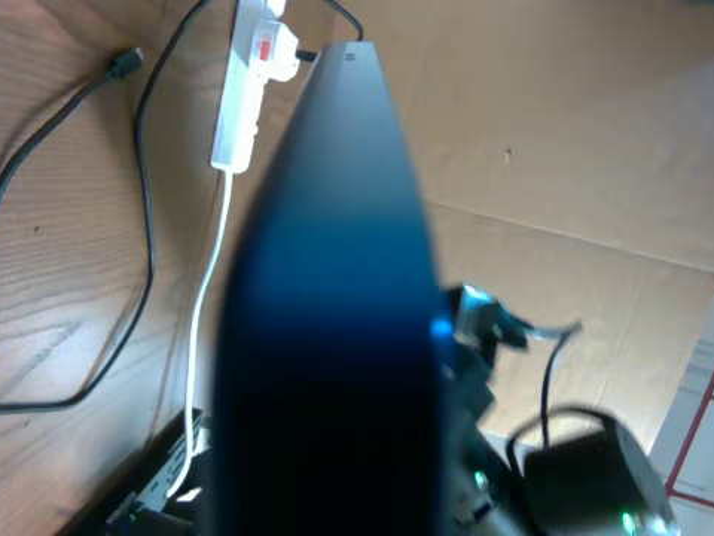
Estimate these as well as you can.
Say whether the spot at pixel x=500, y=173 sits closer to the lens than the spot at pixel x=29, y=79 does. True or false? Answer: false
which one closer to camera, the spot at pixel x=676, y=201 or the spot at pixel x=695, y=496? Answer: the spot at pixel x=676, y=201
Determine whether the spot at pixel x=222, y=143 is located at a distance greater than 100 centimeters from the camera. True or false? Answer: false
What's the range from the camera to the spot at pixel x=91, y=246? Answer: 33.6 centimeters
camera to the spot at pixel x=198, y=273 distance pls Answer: 54.9 centimeters
